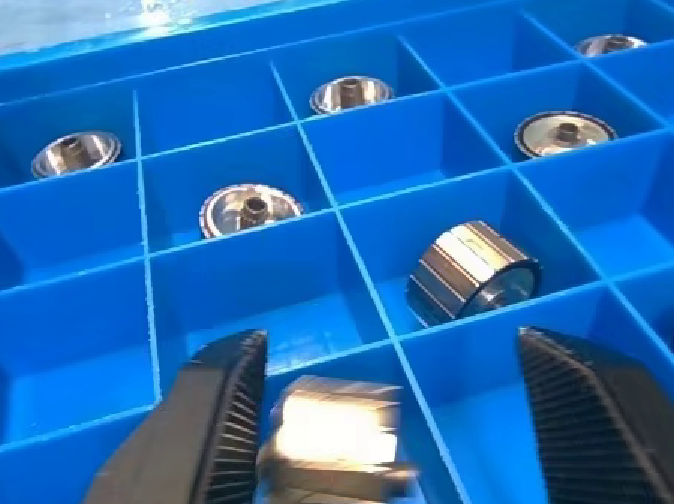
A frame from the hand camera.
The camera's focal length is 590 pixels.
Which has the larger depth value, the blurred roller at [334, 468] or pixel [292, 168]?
Pixel [292, 168].

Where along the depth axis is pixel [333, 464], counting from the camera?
About 11.4 centimetres.

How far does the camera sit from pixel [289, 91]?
About 23.7 centimetres.

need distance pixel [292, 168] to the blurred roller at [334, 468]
About 12.0 centimetres.

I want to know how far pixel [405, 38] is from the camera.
About 24.0 centimetres.

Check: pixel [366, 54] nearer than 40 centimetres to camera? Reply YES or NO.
YES.

